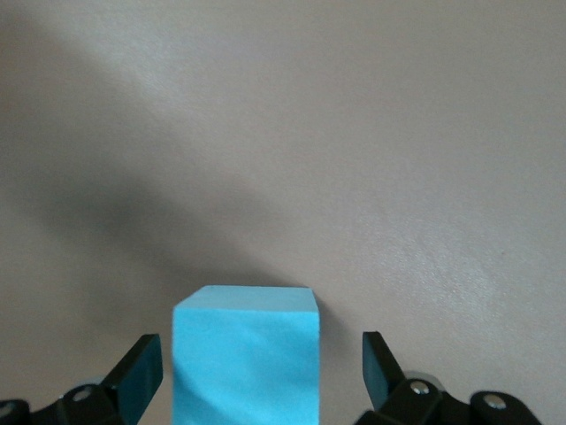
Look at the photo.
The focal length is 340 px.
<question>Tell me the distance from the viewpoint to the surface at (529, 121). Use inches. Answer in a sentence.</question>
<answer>From the lens, the surface at (529, 121) is about 7.9 in away.</answer>
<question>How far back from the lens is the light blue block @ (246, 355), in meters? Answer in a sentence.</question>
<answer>Relative to the camera, the light blue block @ (246, 355) sits at a depth of 0.134 m.</answer>
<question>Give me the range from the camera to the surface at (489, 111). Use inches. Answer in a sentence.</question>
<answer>In camera coordinates, the surface at (489, 111) has a depth of 7.9 in.</answer>
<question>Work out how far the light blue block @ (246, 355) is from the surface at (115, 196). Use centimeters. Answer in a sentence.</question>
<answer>The light blue block @ (246, 355) and the surface at (115, 196) sit about 12.9 cm from each other.</answer>
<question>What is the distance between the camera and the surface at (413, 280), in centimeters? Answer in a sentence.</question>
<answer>The distance between the lens and the surface at (413, 280) is 19.8 cm.</answer>
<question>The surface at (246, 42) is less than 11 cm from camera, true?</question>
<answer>no</answer>
